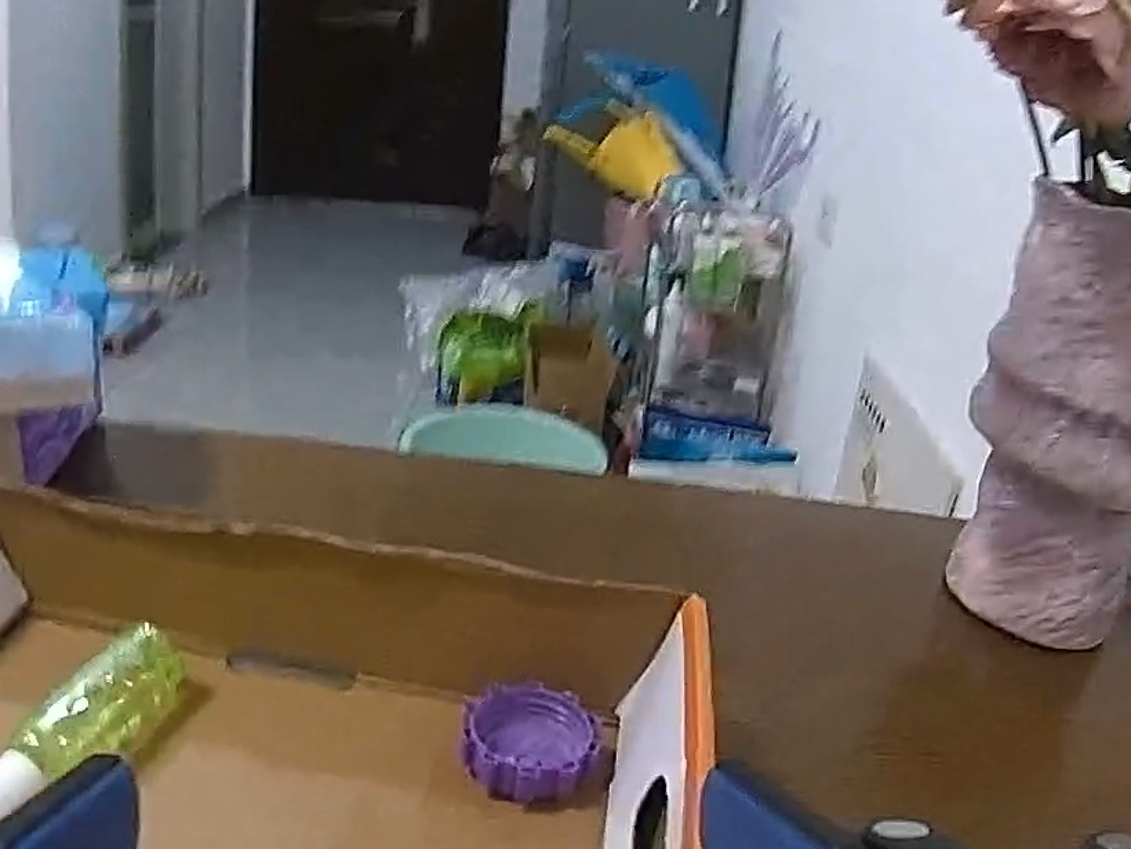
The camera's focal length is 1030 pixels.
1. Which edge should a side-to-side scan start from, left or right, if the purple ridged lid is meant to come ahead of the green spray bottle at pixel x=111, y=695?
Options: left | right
right
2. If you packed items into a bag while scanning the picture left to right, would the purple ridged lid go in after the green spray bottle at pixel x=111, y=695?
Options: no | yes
yes
